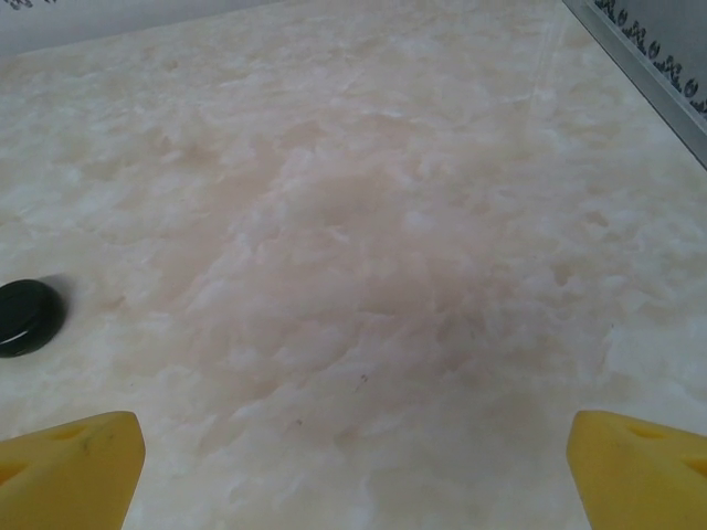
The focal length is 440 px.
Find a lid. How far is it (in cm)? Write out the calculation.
Location: (33, 311)
Edge pixels: (32, 279), (32, 350)
Apparent size = 350 - 279 = 71 px
Physical size ≈ 4.3 cm
Depth = focal length * physical size / apparent size = 440 * 4.3 / 71 = 26.6 cm
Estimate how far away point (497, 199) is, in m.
0.281
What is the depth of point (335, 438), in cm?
21.2
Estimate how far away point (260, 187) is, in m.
0.311
